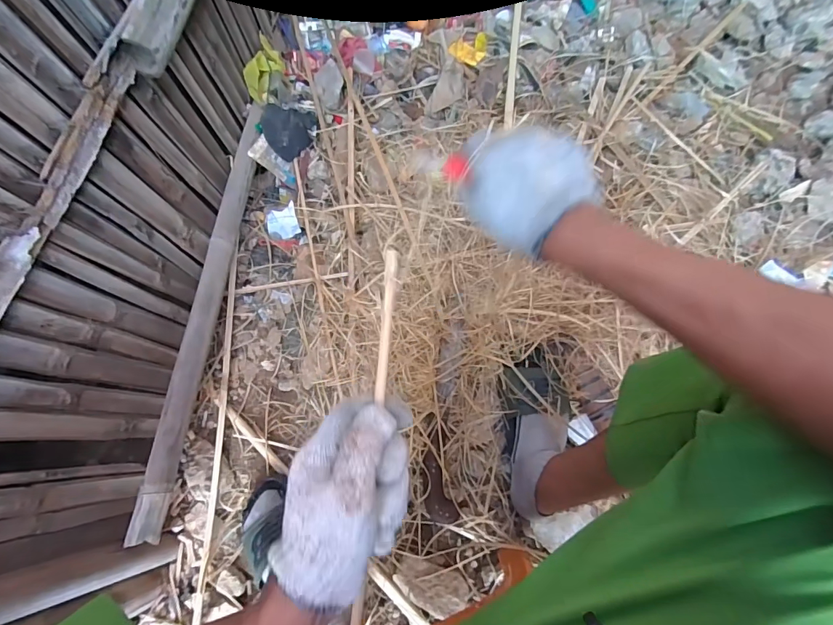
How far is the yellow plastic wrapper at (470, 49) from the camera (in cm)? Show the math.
Endpoints: (448, 49), (487, 49)
Physical size ≈ 8.8 cm
Size in pixels = 487 − 448 = 39 px
Focal length ≈ 410 px
Distance from the camera = focal length × physical size / size in pixels = 410 × 8.8 / 39 = 92.5 cm
